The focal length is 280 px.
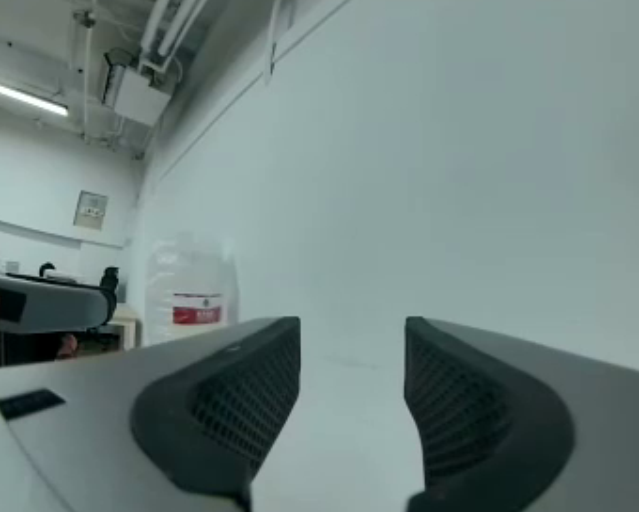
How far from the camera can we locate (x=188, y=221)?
169.9 centimetres

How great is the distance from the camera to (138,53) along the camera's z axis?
217.6 cm

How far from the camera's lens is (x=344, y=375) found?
627 millimetres

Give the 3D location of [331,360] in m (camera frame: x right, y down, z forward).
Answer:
(0.025, 0.239, 0.660)

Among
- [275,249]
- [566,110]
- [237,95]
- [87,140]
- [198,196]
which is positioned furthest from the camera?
[87,140]

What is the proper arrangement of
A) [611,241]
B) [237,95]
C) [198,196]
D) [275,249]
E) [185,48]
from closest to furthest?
1. [611,241]
2. [275,249]
3. [237,95]
4. [198,196]
5. [185,48]

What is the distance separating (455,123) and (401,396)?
0.522m

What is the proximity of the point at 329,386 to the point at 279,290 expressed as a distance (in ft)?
1.012

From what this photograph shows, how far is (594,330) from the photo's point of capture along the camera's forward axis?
287 mm

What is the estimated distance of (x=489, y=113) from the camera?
0.398m

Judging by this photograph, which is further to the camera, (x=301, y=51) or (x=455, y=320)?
(x=301, y=51)

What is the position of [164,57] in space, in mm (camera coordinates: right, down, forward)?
(-1357, -1546, 1840)

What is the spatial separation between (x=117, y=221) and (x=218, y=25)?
4034mm

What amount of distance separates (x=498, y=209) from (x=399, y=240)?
19.9 centimetres

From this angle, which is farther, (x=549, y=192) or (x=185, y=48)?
(x=185, y=48)

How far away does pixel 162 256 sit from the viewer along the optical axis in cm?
97.4

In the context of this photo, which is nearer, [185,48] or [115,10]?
[115,10]

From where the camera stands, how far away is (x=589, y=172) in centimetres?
28.6

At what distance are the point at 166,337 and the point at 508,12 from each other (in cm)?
130.6

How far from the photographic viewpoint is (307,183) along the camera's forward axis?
793 millimetres

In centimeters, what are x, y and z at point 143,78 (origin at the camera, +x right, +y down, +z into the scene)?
(-181.2, -162.6, 222.7)

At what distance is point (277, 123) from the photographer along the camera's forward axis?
98.0 cm

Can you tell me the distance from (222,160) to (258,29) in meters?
0.932
